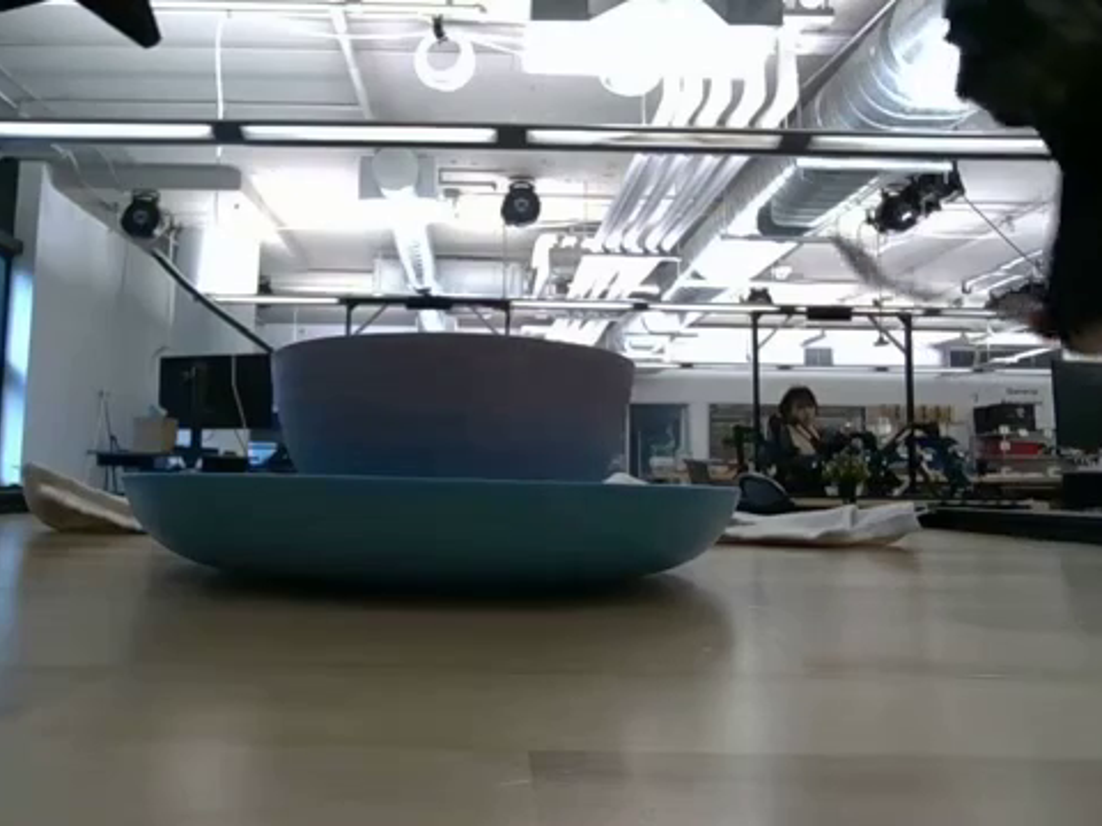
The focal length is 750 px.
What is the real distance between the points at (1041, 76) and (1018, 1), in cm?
10.7
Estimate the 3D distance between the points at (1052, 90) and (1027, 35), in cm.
3.2
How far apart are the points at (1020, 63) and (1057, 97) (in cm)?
3.0
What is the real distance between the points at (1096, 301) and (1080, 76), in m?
0.099
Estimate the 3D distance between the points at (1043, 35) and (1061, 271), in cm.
8.8
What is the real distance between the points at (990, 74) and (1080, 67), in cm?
2.8
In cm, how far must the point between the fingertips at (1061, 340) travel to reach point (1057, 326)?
0.7
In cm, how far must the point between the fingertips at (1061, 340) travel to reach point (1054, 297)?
1.6
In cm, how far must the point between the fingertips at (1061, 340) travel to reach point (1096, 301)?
1.9
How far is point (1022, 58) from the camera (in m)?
0.278
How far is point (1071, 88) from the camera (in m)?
0.288
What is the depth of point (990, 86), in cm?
29.7
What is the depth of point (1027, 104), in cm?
30.3
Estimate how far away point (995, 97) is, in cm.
30.3
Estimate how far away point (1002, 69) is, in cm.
28.7
